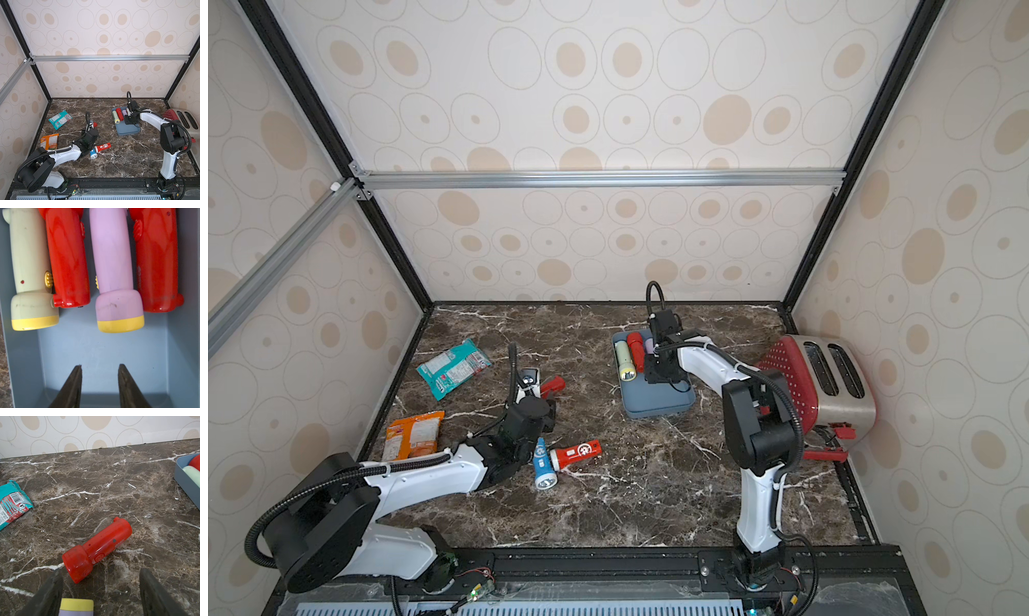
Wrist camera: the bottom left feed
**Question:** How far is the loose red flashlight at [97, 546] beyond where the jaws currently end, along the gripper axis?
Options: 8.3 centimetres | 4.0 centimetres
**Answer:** 8.3 centimetres

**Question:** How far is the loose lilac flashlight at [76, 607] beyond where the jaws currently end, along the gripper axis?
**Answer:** 1.6 centimetres.

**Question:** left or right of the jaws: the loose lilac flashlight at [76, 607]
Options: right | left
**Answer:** left

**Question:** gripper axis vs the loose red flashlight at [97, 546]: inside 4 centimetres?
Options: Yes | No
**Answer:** No

